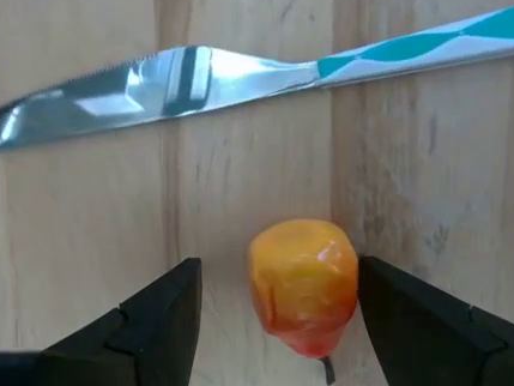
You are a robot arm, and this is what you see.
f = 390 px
In the tool frame, what is the left/right and up/down move toward the knife?
A: right 2 centimeters; up 5 centimeters B: left 2 centimeters; down 5 centimeters C: left 2 centimeters; up 5 centimeters D: right 2 centimeters; down 5 centimeters
Answer:
C
The knife: how far in front of the fingers, along the direction the hand points? Report lengths in cm. Roughly is fine.
Answer:
1 centimeter
As seen by the hand camera, should the hand move up or down to line up on the small orange fruit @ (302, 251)?
A: down B: up
Answer:
B
